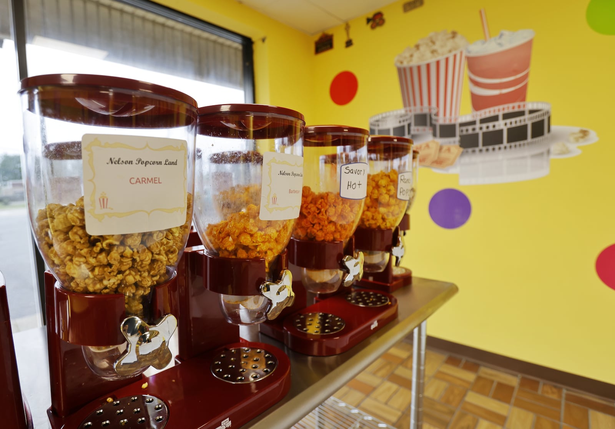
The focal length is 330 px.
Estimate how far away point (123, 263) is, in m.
0.367
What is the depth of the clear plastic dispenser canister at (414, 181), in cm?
106.3
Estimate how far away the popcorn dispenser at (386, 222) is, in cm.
83.6
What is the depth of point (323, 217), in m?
0.666
